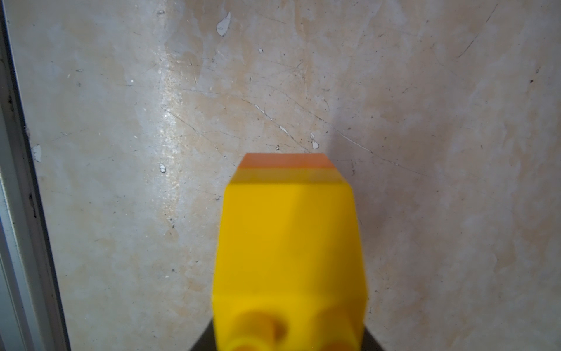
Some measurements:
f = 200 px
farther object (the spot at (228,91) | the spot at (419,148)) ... the spot at (419,148)
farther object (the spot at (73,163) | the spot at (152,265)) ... the spot at (152,265)
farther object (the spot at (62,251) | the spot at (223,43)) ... the spot at (62,251)
